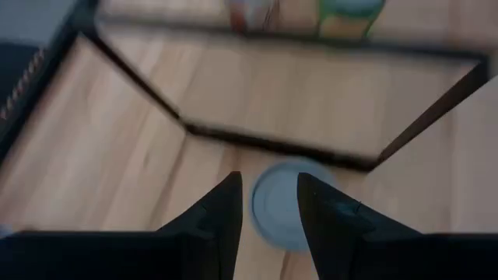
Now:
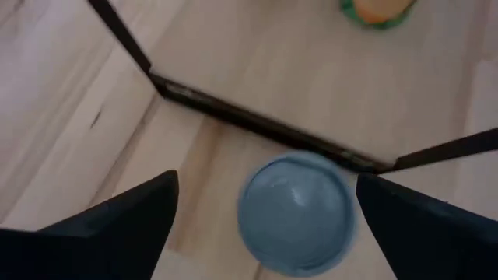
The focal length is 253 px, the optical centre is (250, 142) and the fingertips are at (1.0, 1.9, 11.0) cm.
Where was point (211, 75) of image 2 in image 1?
[225, 112]
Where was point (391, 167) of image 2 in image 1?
[376, 161]
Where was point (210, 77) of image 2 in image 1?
[224, 114]
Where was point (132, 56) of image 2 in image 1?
[166, 109]
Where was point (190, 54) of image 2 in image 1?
[208, 100]
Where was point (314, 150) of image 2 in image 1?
[315, 157]
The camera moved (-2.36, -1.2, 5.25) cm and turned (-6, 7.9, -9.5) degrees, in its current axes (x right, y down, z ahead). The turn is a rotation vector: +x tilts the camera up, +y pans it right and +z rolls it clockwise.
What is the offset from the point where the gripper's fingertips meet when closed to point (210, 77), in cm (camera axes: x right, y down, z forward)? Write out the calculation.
Match in image 1: (224, 114)
Lens distortion: small
Without the rotation = (224, 114) rotated by (6, -7.9, 9.5) degrees = (195, 79)
Parallax in x = 195 - 210 = -15 px
Pixels from centre = 195 - 250 = -55 px
Depth = (focal length * move right - pixels from centre * move ahead) / parallax = (253 * (-2.36) - (-55) * 5.25) / (-15) = (-597.08 - (-288.75)) / (-15) = -308.33 / (-15) = 20.6 cm
Right of the camera = (x - centre x) * depth / focal length = (210 - 250) * 20.6 / 253 = -3.3 cm
Down from the camera = (y - centre y) * depth / focal length = (77 - 142) * 20.6 / 253 = -5.3 cm
Offset = (right, down, depth) - fingertips = (-3.3, -5.3, 20.6) - (1.0, 1.9, 11.0) = (-4.3, -7.2, 9.6) cm
Between the fingers? no
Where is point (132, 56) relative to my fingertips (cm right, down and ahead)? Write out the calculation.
Match in image 1: (166, 109)
Lens distortion: small
Without the rotation = (166, 109) rotated by (6, -7.9, 9.5) degrees = (132, 61)
Parallax in y = 61 - 56 = 5 px, too small to triangulate
Depth ~ 16.5 cm
Right of the camera = (x - centre x) * depth / focal length = (132 - 250) * 16.5 / 253 = -7.7 cm
Down from the camera = (y - centre y) * depth / focal length = (56 - 142) * 16.5 / 253 = -5.6 cm
Offset = (right, down, depth) - fingertips = (-7.7, -5.6, 16.5) - (1.0, 1.9, 11.0) = (-8.7, -7.5, 5.5) cm
Between the fingers? no
